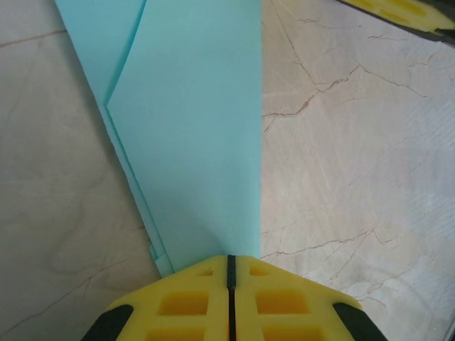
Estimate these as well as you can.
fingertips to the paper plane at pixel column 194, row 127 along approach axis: 9 mm
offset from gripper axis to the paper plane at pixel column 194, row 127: 10 mm to the left and 44 mm up
